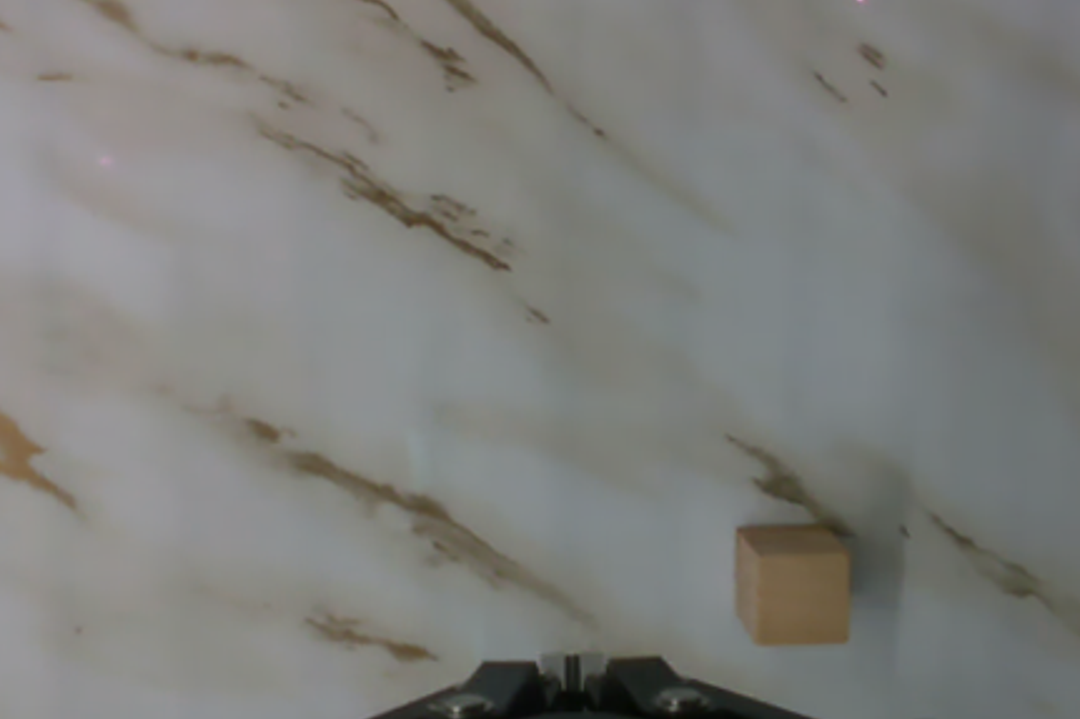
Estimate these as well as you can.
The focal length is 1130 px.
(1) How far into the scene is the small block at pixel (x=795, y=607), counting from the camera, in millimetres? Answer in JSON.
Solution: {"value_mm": 362}
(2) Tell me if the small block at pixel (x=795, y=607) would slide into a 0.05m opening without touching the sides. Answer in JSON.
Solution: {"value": true}
